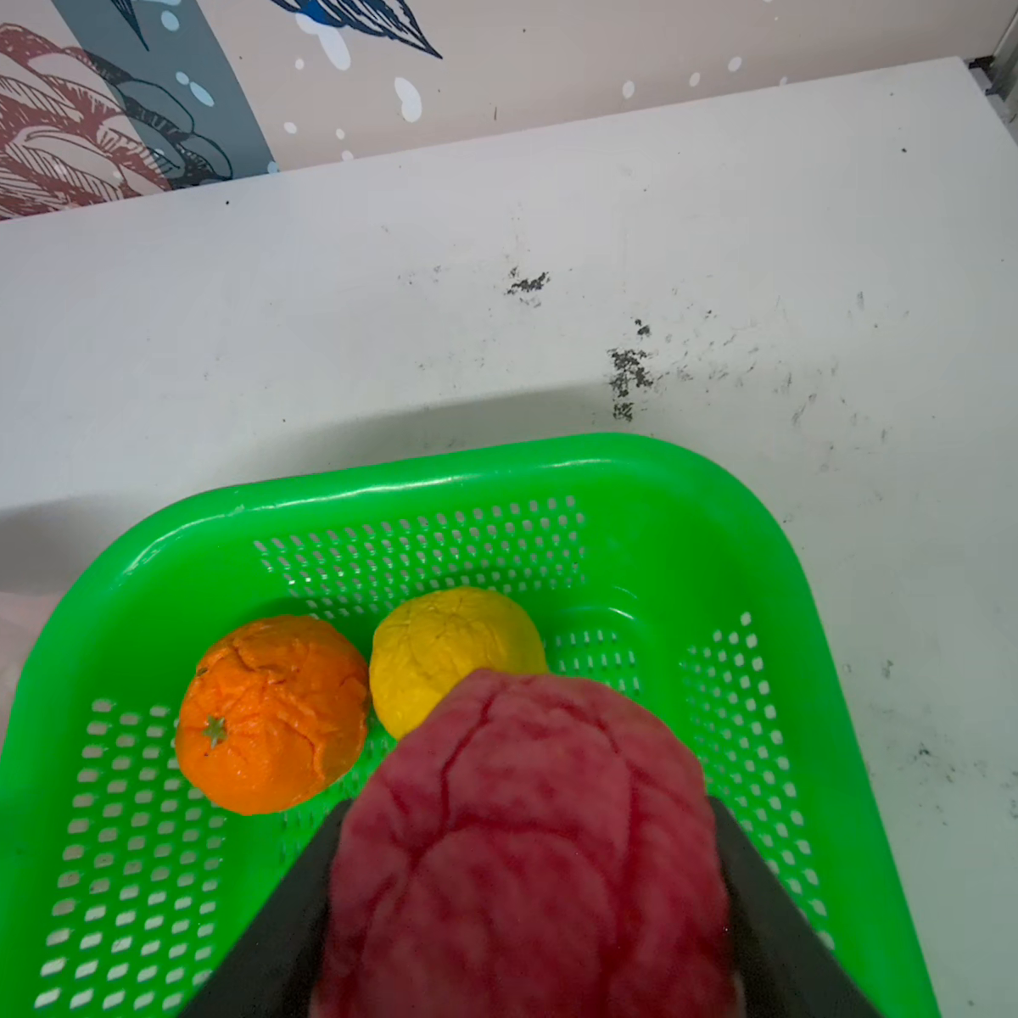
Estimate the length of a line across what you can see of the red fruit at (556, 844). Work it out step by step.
Real size ≈ 4.8 cm
Opposite edges: (340, 844), (714, 844)
Size in the image = 714 - 340 = 374 px
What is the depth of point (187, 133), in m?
0.423
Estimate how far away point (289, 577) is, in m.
0.243
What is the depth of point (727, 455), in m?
0.312
